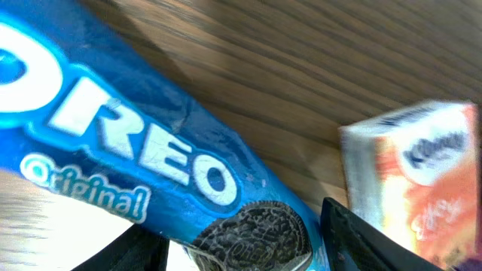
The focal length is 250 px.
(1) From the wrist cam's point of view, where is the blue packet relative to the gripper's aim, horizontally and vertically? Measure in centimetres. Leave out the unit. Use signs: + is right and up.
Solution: [-3.2, 4.4]
